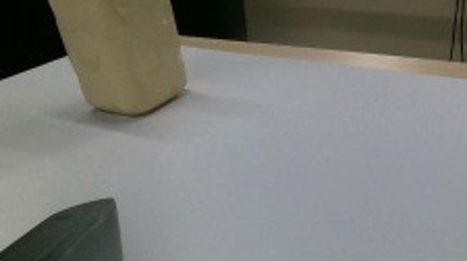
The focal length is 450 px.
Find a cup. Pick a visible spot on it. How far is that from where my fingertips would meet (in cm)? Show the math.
Where the fingertips would meet: pixel (333, 209), depth ≈ 11.2 cm
Cup: pixel (117, 25), depth ≈ 37.0 cm
Forward = object depth - fingertip depth = 37.0 - 11.2 = 25.8 cm
Right of the fingertips ≈ -15.8 cm
Down from the fingertips ≈ -13.7 cm
Distance = √(forward² + right² + down²) = √(25.8² + (-15.8)² + (-13.7)²) = 33.2 cm
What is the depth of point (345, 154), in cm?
32.1
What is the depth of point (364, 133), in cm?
34.4
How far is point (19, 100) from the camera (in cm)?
49.2
